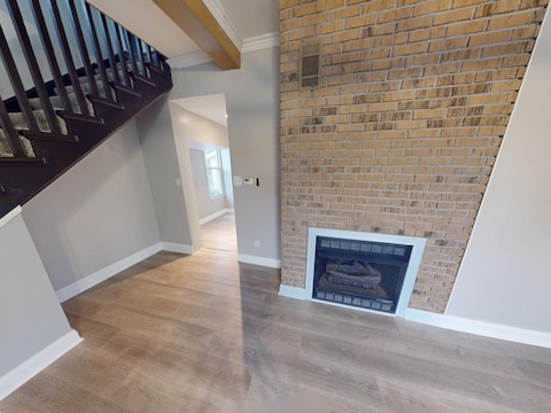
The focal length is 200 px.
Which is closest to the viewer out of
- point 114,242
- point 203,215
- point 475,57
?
point 475,57

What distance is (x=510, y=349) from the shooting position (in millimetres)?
1486

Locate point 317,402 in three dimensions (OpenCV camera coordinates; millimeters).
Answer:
(272, 1218, 1224)

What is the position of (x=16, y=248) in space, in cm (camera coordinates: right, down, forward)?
(-168, 27, 135)

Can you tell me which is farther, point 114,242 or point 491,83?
point 114,242

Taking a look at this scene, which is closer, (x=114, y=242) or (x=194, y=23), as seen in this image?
(x=194, y=23)

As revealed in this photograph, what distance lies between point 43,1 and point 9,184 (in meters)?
2.69

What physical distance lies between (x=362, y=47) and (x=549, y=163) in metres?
1.49

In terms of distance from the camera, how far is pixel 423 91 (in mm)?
1354

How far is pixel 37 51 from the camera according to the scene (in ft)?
7.01

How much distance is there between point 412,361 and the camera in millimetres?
1431

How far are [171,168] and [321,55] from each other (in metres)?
2.28

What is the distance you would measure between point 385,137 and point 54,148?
8.09 ft

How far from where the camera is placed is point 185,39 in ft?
6.60

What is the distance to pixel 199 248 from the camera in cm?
320

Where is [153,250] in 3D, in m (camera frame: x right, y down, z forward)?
(-1.85, 0.68, 3.10)

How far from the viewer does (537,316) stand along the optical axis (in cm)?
147

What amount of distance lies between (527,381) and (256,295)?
6.89 ft

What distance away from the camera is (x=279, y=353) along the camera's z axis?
1.52 metres

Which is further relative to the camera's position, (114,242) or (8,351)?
(114,242)

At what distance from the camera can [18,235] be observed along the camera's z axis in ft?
4.43

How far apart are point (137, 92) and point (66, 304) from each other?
2278 mm

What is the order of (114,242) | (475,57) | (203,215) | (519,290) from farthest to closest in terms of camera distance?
(203,215) → (114,242) → (519,290) → (475,57)
